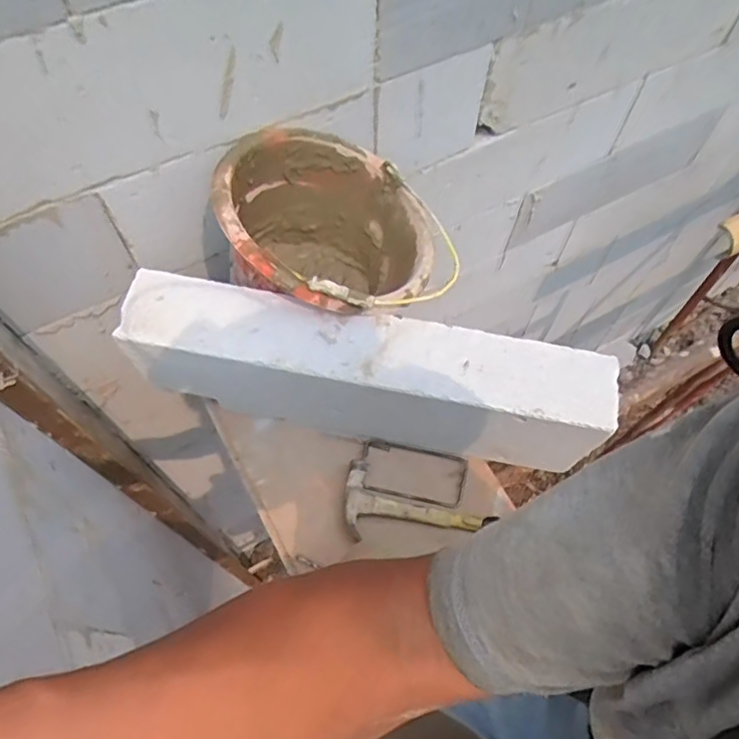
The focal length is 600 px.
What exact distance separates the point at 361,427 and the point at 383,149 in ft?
1.434

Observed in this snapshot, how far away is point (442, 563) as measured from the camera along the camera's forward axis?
11.54 inches

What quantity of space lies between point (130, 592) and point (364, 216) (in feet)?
2.032

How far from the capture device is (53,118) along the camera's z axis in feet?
2.064

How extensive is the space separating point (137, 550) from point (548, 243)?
1140mm

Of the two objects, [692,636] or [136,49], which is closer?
[692,636]

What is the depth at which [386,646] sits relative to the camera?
0.282m

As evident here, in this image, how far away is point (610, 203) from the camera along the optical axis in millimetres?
1485

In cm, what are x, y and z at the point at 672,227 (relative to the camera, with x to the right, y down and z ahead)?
(100.8, -47.2, 198.3)

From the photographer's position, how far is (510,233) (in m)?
1.357

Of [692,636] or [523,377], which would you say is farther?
[523,377]

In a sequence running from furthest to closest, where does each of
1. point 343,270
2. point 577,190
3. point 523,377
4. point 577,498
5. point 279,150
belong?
point 577,190 > point 343,270 > point 279,150 > point 523,377 > point 577,498

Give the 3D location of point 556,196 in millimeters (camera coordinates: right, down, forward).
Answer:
(404, -374, 1291)

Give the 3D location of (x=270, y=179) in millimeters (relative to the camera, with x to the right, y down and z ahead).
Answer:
(-136, -261, 820)

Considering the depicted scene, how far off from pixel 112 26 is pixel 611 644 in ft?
2.163

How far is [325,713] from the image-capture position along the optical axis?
10.85 inches

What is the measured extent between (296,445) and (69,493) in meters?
0.296

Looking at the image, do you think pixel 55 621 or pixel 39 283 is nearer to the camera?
pixel 55 621

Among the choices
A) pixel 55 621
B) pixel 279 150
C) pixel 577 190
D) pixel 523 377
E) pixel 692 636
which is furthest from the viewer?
pixel 577 190

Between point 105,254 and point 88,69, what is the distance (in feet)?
0.857

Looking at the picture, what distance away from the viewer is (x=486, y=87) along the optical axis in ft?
2.994

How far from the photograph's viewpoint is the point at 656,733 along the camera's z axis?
0.278 m

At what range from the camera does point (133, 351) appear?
715 mm
